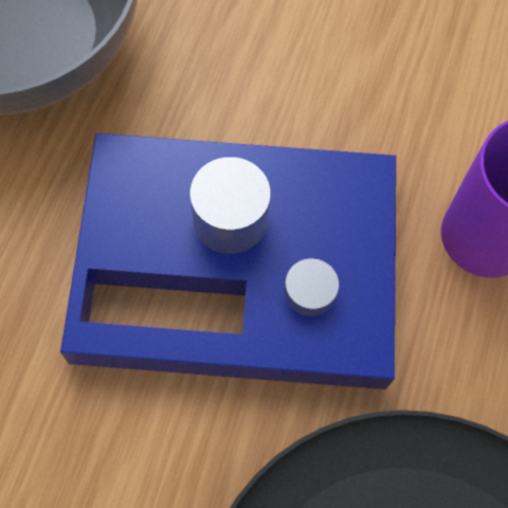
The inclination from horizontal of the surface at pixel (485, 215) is 89°.
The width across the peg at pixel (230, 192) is 1.1 in.
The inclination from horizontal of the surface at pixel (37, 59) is 0°.
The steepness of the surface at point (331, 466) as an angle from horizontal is 27°.
